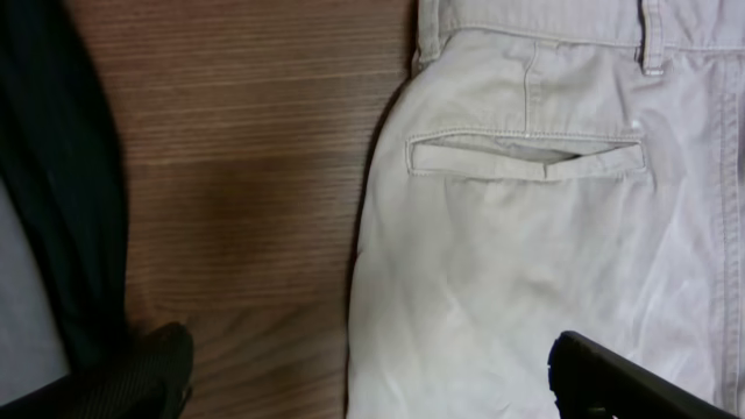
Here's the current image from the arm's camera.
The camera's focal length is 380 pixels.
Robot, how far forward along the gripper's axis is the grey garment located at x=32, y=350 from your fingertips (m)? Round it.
0.06 m from the fingertips.

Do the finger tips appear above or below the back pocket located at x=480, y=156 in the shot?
In the shot, the finger tips are below the back pocket located at x=480, y=156.

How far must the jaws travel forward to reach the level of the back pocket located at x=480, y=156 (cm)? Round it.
Approximately 15 cm.

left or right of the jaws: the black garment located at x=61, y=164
That's left.

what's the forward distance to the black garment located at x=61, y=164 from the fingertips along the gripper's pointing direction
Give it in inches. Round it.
Approx. 4 in.

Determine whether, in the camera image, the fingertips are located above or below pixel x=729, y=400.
In the camera image, the fingertips are above pixel x=729, y=400.

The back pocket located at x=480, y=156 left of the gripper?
No

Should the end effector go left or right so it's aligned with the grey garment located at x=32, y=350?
The grey garment located at x=32, y=350? left.

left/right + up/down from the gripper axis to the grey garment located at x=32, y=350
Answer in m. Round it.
It's 0.17 m left and 0.07 m down.

